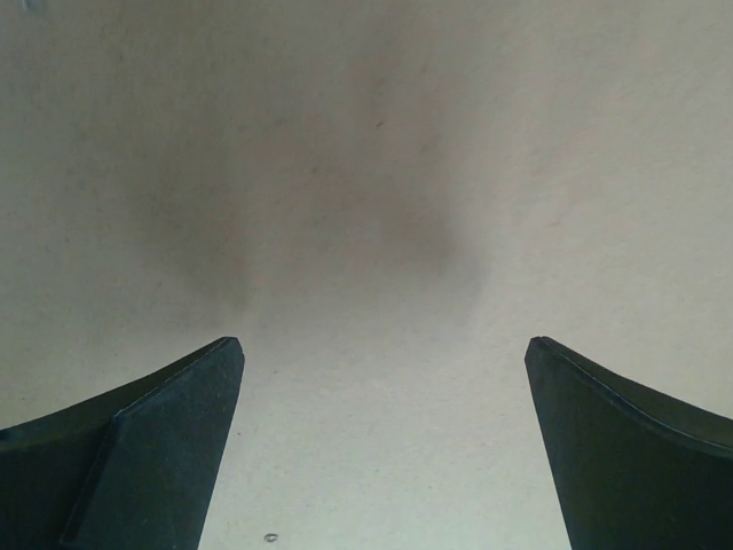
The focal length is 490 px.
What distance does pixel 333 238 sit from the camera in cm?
16.2

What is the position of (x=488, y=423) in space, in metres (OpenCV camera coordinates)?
(0.053, 0.064, 0.209)

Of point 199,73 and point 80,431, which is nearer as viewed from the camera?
point 80,431

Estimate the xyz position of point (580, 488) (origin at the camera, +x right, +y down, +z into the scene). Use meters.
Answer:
(0.048, 0.048, 0.106)

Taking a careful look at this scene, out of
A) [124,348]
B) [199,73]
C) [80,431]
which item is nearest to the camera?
[80,431]

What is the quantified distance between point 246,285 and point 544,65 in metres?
0.119

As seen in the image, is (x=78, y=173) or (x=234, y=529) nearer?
(x=78, y=173)

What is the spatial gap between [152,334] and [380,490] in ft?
0.380

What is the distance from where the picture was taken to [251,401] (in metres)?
0.180

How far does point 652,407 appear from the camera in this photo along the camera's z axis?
0.086 meters

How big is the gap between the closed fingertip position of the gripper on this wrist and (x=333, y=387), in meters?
0.046

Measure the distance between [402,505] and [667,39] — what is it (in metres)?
0.209

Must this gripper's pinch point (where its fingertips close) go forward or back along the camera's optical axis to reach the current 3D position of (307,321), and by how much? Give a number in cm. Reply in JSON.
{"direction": "forward", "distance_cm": 2.3}

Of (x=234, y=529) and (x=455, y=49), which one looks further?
(x=234, y=529)

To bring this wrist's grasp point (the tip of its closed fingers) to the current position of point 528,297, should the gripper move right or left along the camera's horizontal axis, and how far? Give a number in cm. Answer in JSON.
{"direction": "right", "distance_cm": 5.7}

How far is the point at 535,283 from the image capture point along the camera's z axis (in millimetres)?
186

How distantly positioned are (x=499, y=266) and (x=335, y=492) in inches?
4.56

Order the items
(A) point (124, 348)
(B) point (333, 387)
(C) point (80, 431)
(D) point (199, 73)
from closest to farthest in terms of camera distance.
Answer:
(C) point (80, 431) → (D) point (199, 73) → (A) point (124, 348) → (B) point (333, 387)

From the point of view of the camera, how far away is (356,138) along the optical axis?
151 mm

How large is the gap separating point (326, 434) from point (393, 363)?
39mm

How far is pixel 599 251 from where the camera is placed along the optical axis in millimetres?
186

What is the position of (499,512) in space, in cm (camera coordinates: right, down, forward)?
(6.5, 11.5, 23.3)

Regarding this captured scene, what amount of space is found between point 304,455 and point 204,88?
0.447 ft

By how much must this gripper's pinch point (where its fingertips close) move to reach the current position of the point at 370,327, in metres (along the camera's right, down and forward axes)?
(-0.005, -0.002, 0.029)

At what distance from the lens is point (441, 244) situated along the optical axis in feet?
0.561

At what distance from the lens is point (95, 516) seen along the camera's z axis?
77 mm

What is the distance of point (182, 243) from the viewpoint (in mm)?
153
